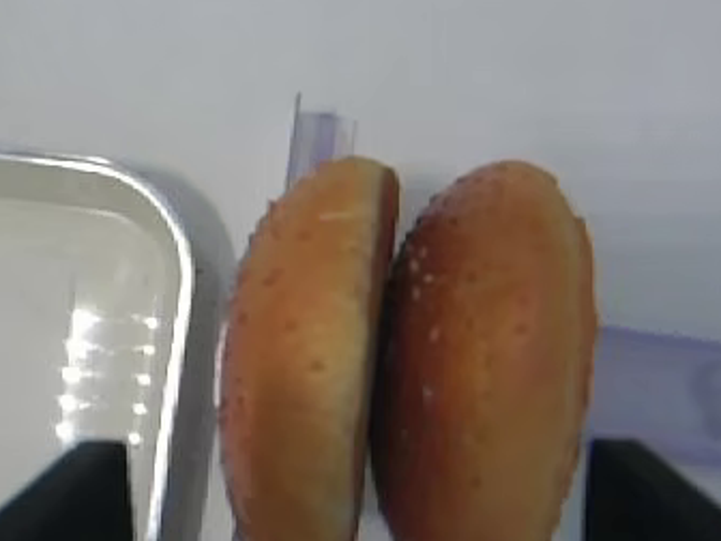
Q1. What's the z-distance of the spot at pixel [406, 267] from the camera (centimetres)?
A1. roughly 21.9 centimetres

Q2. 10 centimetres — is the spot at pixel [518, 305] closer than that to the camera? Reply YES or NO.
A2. NO

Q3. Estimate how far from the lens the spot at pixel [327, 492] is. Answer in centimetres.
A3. roughly 17.6 centimetres

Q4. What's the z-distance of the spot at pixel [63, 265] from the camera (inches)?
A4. roughly 11.2 inches

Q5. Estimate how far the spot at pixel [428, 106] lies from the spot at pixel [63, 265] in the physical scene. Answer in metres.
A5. roughly 0.108 metres

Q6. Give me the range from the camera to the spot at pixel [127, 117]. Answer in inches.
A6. roughly 11.3 inches

